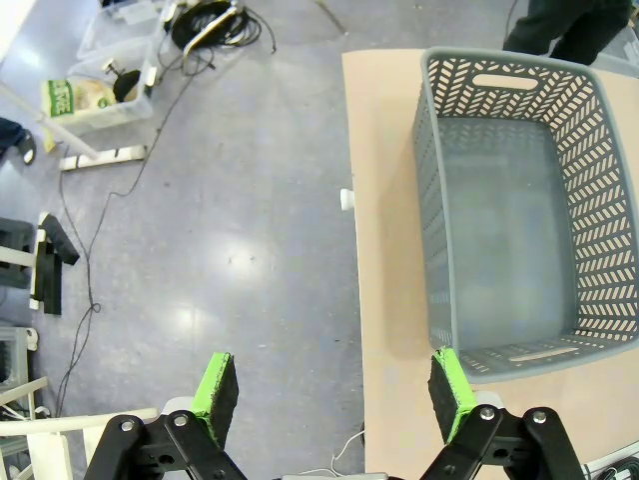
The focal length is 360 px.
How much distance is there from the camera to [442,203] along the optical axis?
279mm

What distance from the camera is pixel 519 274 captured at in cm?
38.0

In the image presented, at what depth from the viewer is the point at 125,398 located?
1.234m

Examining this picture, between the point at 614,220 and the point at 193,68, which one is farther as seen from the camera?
the point at 193,68

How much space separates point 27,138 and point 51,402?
141.1 cm

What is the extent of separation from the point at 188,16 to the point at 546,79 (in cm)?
179.0

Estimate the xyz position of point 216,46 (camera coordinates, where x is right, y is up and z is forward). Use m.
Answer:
(-0.491, 0.905, 1.492)

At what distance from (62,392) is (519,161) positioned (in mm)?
1849

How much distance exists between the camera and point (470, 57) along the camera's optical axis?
0.308 metres

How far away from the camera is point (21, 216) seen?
1.441 metres

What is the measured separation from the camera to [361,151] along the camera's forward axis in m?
0.420

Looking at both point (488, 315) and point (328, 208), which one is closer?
point (488, 315)

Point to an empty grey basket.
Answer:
[431,200]

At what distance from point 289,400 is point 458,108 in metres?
1.109

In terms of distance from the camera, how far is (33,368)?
50.61 inches

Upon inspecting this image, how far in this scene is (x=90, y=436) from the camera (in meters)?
1.016

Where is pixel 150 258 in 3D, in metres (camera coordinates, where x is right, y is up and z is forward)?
(-0.672, -0.075, 1.326)

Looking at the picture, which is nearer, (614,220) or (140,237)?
(614,220)
